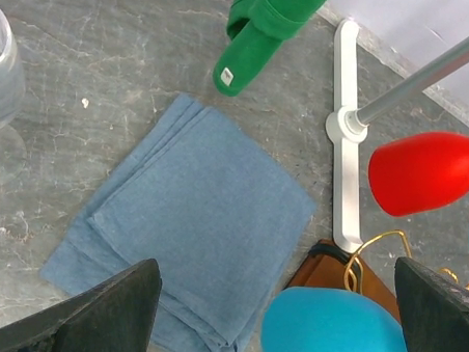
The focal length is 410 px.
For the small white tag at (227, 77) to end up where the green fabric cloth at (273, 5) is, the camera-frame move is 2 in right, 1 in up and 3 in back.
Which way the blue cloth at (197, 201) moves to reach the green fabric cloth at (273, 5), left or right in the image: right.
The way the small white tag must go, vertically in the frame, to land at the blue cloth at (197, 201) is down.
